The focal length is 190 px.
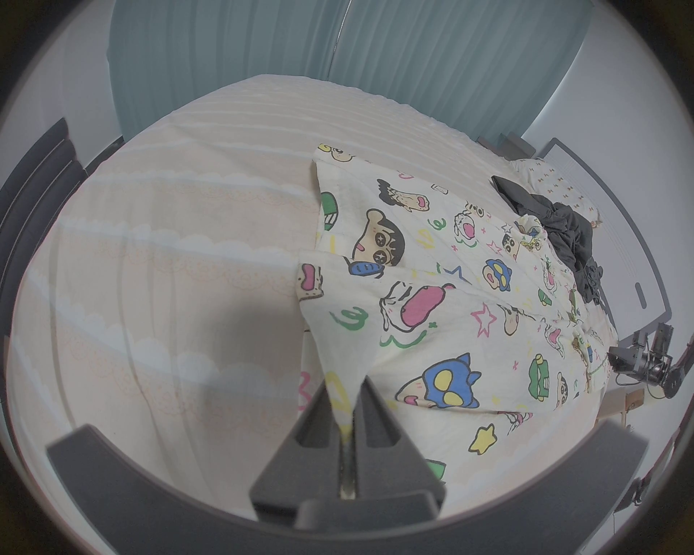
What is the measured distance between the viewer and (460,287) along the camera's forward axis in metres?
0.107

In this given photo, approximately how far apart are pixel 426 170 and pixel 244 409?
1.217 ft

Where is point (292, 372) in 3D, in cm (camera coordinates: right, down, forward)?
(-2.8, 5.0, 9.0)

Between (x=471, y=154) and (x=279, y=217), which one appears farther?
(x=471, y=154)

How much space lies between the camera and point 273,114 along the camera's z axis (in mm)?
264

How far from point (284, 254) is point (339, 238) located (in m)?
0.042

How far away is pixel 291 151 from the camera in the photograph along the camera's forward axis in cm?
19.9

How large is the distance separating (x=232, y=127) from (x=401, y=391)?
0.375 metres

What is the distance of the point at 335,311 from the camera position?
94 mm

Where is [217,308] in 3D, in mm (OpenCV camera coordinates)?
(-74, 18, 94)

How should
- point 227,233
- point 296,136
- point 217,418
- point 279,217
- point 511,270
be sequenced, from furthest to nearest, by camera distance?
1. point 296,136
2. point 511,270
3. point 279,217
4. point 227,233
5. point 217,418

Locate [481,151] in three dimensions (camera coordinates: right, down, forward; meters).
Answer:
(0.704, -0.654, 0.717)

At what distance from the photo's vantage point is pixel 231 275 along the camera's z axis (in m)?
0.107

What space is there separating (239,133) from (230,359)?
0.289m

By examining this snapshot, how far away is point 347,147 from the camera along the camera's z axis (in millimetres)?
241

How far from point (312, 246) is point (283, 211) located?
44 mm

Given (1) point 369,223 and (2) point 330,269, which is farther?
(1) point 369,223

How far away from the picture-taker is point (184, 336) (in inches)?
3.16

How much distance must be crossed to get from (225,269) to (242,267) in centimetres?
1.1

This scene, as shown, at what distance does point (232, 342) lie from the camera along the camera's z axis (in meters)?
0.088

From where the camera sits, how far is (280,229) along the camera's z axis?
136 millimetres

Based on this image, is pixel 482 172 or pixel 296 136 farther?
pixel 482 172

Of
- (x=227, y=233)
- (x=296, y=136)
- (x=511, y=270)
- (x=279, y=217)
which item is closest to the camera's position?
(x=227, y=233)
